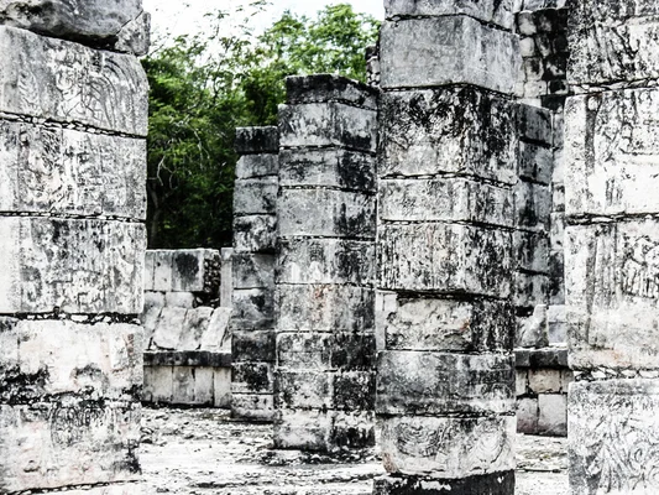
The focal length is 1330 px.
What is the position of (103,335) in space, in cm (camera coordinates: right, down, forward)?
(-106, 42, 628)

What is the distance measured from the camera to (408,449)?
8510 millimetres

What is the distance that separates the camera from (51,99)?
6145 mm

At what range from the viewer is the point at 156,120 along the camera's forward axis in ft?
89.8

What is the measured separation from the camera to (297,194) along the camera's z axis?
12.2 metres

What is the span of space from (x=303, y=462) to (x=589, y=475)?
6747 mm

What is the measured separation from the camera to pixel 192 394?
16679 mm

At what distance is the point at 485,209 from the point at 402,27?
1315 millimetres

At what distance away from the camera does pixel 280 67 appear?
28203 millimetres

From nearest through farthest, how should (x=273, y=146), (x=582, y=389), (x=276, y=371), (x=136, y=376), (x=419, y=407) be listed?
(x=582, y=389)
(x=136, y=376)
(x=419, y=407)
(x=276, y=371)
(x=273, y=146)

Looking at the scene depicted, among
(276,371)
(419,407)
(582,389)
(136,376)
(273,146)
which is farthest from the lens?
(273,146)

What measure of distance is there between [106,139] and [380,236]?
2.86 metres

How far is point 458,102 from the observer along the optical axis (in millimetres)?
8654

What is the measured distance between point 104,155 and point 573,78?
95.1 inches

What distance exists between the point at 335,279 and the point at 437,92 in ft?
12.1

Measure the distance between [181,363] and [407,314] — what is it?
27.2ft

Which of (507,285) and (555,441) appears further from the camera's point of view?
(555,441)

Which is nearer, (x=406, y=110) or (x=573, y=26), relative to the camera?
(x=573, y=26)

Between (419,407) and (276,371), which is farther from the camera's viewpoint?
(276,371)

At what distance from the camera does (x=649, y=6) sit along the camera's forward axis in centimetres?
485

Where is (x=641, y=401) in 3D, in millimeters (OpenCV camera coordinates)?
(1104, 546, 4709)

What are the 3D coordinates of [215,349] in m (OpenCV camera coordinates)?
(-1.42, 1.27, 16.60)

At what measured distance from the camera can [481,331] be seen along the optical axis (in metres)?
8.74
